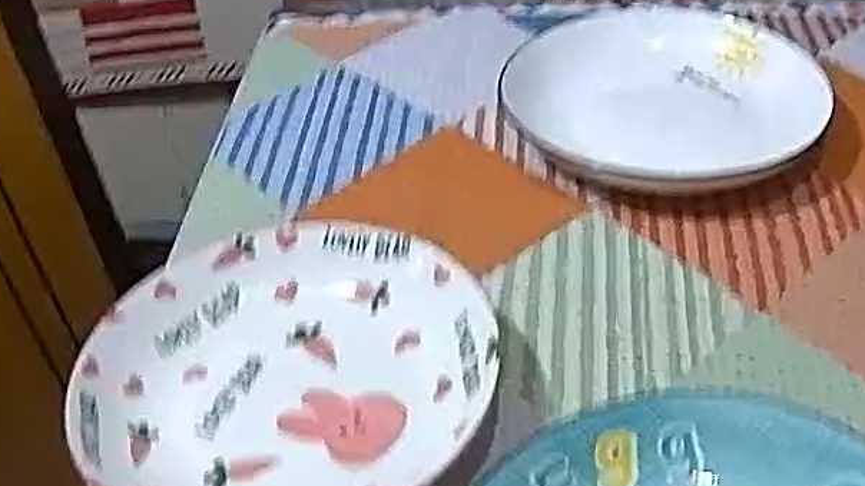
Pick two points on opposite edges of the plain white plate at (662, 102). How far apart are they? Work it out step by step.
Physical span ≈ 20.2 cm
Edge pixels: (497, 93), (834, 109)
Span in pixels = √((834 − 497)² + (109 − 93)²) = 337 px
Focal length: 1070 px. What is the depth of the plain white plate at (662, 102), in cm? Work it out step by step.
Depth = focal length × physical span ÷ span in pixels = 1070 × 20.2 ÷ 337 = 64.1 cm
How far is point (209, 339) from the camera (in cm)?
51.2
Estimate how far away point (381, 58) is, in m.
0.73
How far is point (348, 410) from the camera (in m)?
0.48
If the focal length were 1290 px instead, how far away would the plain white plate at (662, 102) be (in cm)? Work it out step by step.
Depth = focal length × physical span ÷ span in pixels = 1290 × 20.2 ÷ 337 = 77.3 cm
